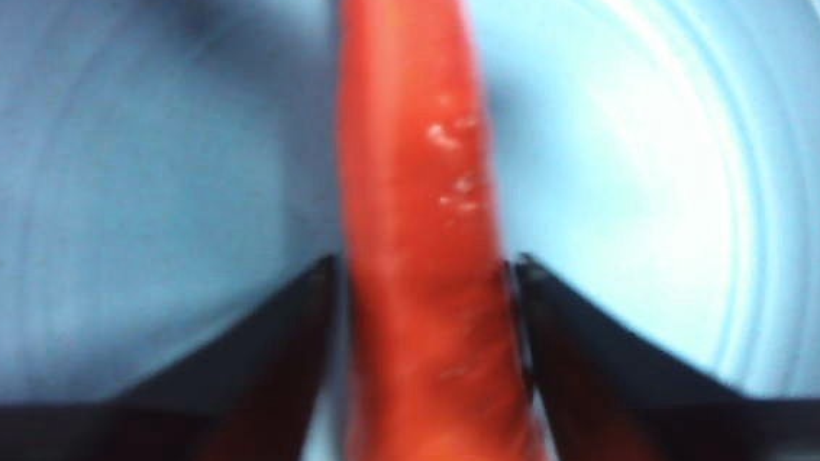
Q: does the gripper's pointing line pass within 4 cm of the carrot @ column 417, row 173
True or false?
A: true
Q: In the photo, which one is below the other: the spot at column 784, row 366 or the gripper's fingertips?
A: the spot at column 784, row 366
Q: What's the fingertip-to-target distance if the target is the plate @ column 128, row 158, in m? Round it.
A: 0.07 m
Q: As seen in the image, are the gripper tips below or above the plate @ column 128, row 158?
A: below
